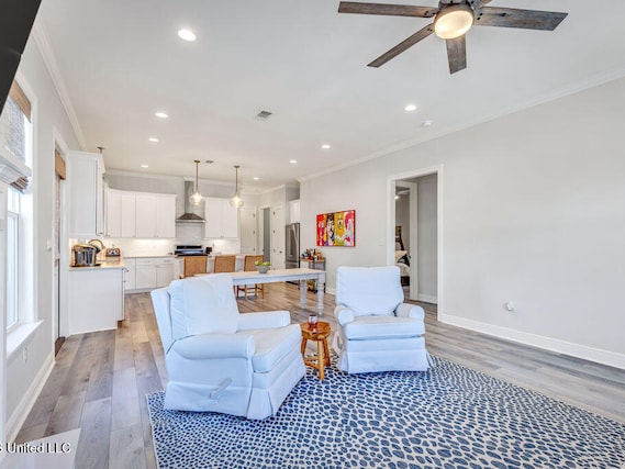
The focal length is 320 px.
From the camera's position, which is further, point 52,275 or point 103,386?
point 52,275

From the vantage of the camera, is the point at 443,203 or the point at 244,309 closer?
the point at 443,203

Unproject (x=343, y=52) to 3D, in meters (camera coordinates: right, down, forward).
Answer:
(0.27, -1.57, 2.74)

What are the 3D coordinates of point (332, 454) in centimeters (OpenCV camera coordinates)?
(12, 125, 181)

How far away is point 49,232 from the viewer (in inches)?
126

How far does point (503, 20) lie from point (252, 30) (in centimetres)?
175

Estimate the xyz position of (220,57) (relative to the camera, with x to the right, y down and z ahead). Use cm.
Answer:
(-81, -156, 286)

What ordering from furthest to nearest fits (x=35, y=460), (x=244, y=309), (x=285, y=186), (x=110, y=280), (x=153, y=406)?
(x=285, y=186) → (x=244, y=309) → (x=110, y=280) → (x=153, y=406) → (x=35, y=460)

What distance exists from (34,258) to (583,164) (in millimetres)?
5156

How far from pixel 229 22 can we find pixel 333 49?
854 mm

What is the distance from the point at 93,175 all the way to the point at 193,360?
3374 mm

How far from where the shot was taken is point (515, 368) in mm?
2966

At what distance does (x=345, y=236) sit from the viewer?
6557 mm

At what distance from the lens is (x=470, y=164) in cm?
427

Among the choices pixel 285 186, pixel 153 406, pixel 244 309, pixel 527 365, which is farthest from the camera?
pixel 285 186

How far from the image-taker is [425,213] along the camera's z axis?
631 centimetres

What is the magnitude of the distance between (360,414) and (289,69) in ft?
9.80

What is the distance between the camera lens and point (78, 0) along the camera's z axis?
222 cm

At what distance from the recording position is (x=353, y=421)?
2.13m

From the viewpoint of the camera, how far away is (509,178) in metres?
3.84

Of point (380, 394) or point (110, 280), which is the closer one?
point (380, 394)

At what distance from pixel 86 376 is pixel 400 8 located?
3780 millimetres

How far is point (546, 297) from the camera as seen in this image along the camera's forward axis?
349 cm
